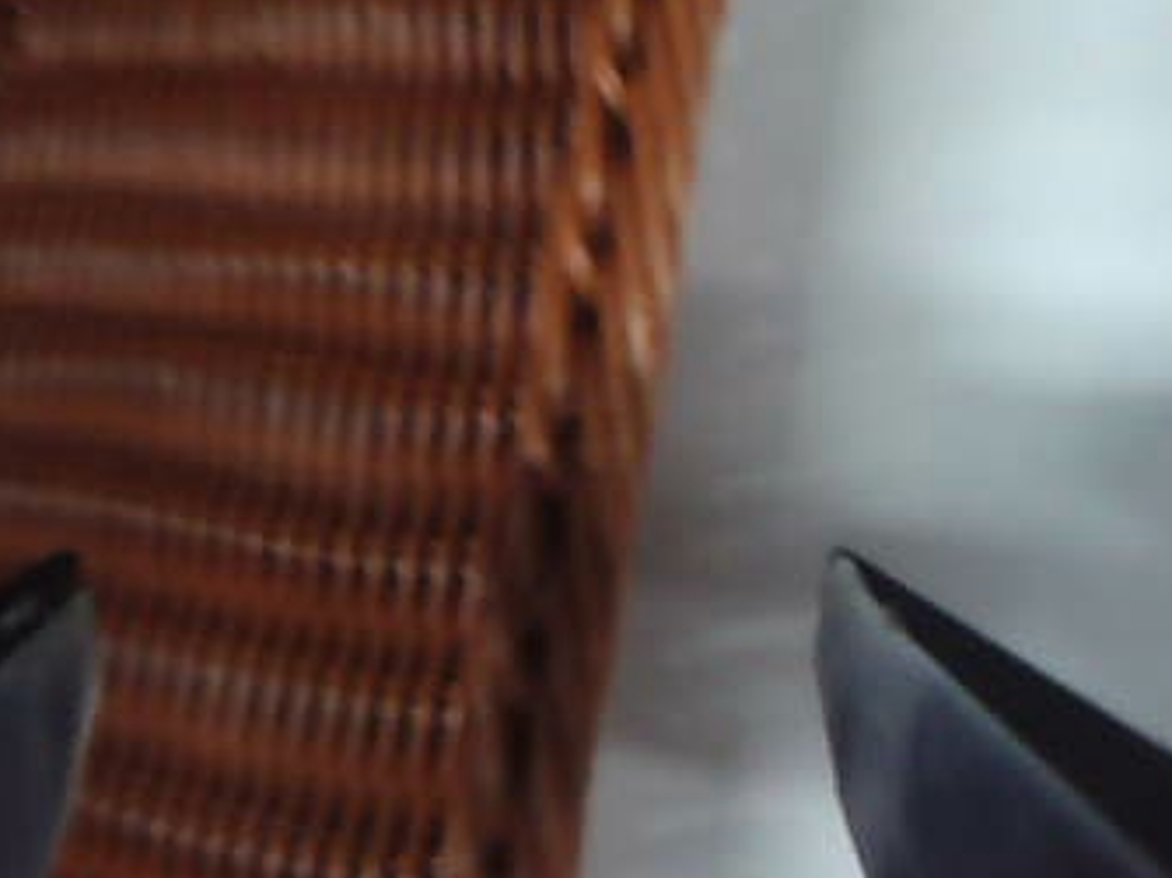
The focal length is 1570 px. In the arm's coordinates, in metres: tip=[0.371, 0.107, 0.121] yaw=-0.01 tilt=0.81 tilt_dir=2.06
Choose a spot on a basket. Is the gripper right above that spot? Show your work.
Basket: at (222, 264)
Going straight down, the gripper lands at: (774, 684)
Offset right in the image ≈ -0.085 m
Offset up in the image ≈ 0.069 m
Image right, in the arm's axes = (cos(yaw), sin(yaw)) = (cos(-0.01), sin(-0.01)) = (1.000, -0.010)
Image up, in the arm's axes = (-sin(yaw), cos(yaw)) = (0.010, 1.000)
Move = offset right × image right + offset up × image up = -0.085 × (1.000, -0.010) + 0.069 × (0.010, 1.000) = (-0.084, 0.070) m
New position = tip + move = (0.371, 0.107) + (-0.084, 0.070) = (0.287, 0.177) m
Length of the move = √((-0.084)² + 0.070²) = 0.109 m
Lined up (within 0.02 m)? 0.109 ≥ 0.02, so no
